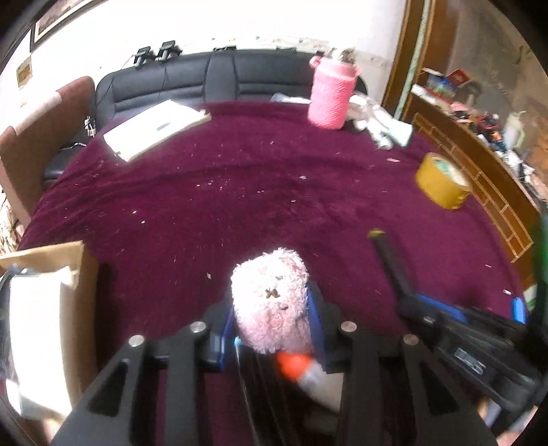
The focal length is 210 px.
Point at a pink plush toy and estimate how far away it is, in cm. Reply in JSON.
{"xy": [269, 285], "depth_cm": 10.2}
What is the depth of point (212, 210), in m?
0.223
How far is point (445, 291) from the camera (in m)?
0.180
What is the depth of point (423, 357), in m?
0.052
